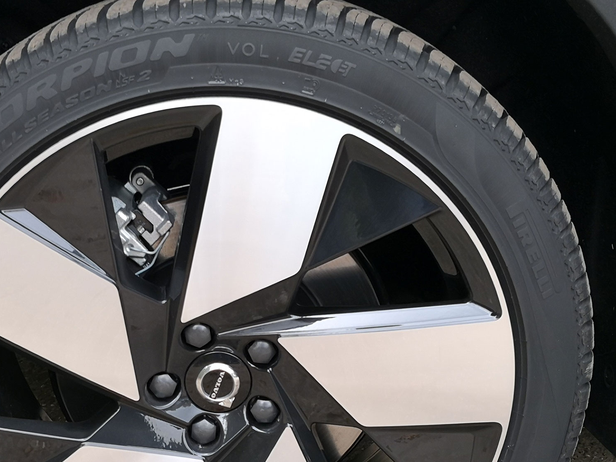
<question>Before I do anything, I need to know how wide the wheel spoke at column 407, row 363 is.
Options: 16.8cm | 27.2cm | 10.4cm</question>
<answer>10.4cm</answer>
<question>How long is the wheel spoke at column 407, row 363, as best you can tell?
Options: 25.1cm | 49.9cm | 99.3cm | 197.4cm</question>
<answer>25.1cm</answer>
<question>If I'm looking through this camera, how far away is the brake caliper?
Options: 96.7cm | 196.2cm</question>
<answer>96.7cm</answer>
